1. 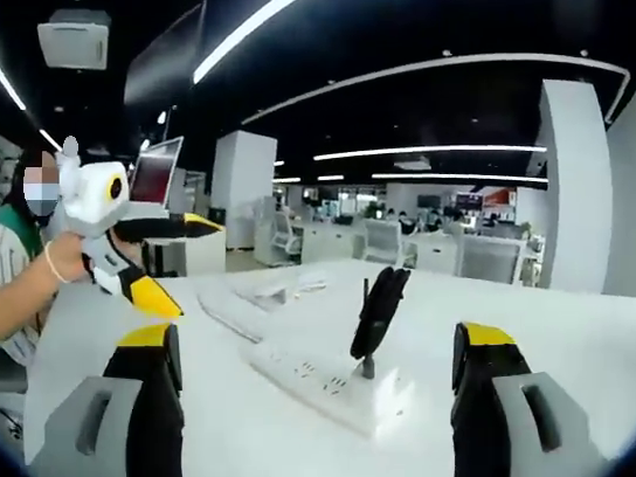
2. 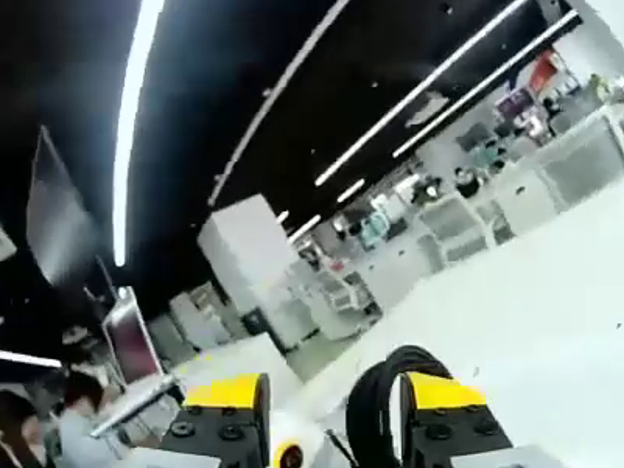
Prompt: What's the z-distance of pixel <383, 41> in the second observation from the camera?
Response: Approx. 10.0 feet

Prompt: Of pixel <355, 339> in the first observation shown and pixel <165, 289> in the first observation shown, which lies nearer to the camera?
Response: Pixel <355, 339> in the first observation shown

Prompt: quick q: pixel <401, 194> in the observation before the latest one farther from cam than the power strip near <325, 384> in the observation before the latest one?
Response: Yes

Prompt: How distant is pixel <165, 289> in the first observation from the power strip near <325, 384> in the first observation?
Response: Approx. 1.6 feet

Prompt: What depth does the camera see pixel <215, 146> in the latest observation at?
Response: Approx. 11.2 feet

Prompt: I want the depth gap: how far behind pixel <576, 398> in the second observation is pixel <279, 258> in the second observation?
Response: Approx. 15.3 feet

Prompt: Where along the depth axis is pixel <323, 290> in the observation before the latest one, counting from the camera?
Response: Approx. 2.2 feet

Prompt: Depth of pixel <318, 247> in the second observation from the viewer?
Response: Approx. 16.3 feet

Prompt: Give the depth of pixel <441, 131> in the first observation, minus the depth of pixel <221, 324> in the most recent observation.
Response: -5.0 feet

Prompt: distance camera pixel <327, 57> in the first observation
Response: Approx. 7.5 feet

